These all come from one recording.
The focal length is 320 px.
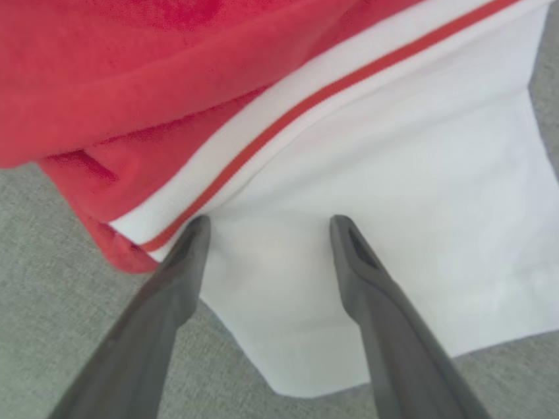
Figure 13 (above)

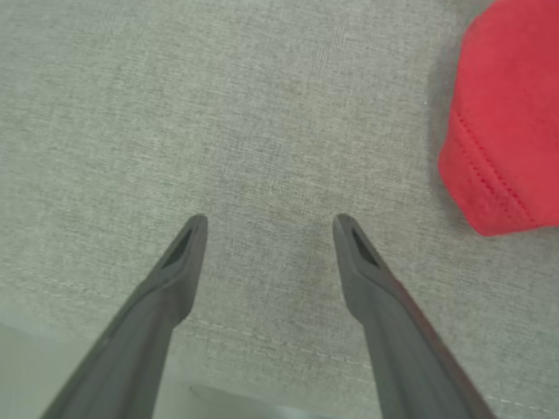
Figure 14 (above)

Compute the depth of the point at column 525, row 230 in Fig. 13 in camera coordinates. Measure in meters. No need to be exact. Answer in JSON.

{"value_m": 0.09}

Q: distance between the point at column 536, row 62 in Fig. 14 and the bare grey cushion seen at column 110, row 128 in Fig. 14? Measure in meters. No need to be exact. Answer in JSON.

{"value_m": 0.16}

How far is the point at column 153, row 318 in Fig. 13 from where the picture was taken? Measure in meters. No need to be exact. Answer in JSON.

{"value_m": 0.07}

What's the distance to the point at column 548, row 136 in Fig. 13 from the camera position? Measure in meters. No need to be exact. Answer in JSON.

{"value_m": 0.09}

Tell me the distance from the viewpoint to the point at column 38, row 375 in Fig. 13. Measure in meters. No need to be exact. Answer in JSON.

{"value_m": 0.11}

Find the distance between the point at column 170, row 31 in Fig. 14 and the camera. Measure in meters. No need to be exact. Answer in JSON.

{"value_m": 0.14}

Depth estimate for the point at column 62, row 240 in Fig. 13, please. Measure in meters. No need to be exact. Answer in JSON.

{"value_m": 0.11}

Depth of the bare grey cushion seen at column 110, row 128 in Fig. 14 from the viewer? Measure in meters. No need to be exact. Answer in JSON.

{"value_m": 0.13}

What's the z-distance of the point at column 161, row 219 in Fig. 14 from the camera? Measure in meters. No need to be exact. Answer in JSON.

{"value_m": 0.13}

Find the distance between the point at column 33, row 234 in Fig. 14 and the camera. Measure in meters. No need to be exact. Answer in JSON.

{"value_m": 0.13}

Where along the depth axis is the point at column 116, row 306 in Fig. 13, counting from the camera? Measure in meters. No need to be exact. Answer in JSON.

{"value_m": 0.10}

